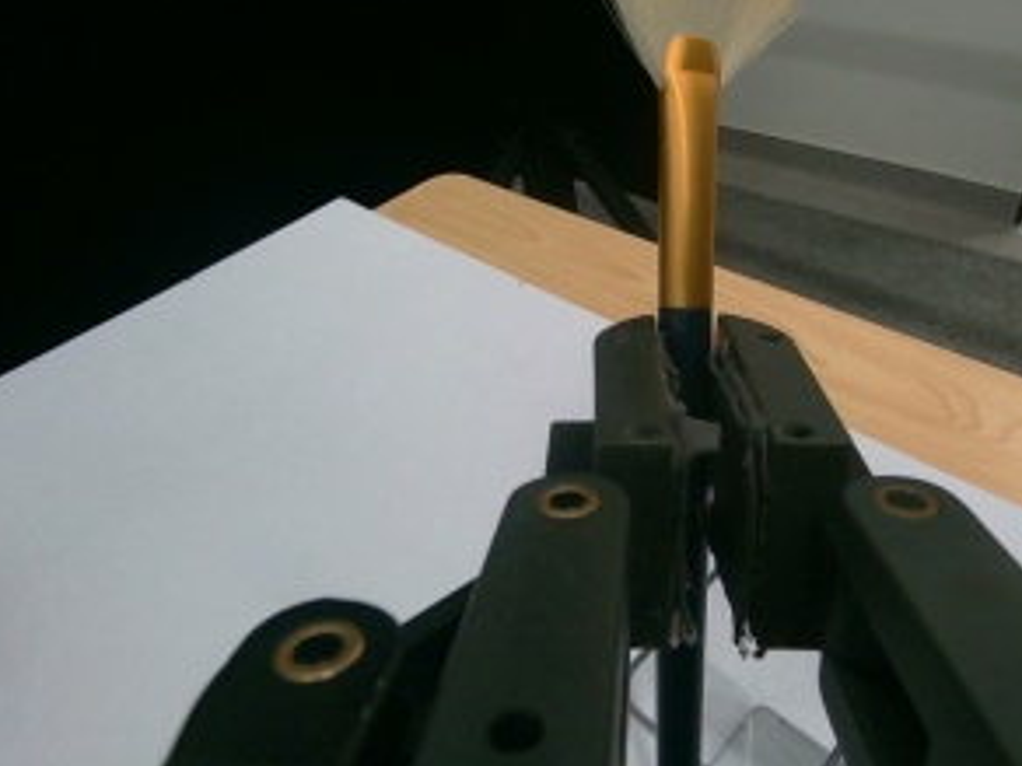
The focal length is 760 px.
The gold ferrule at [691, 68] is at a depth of 0.095 m.
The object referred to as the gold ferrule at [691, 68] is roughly 0.034 m long.
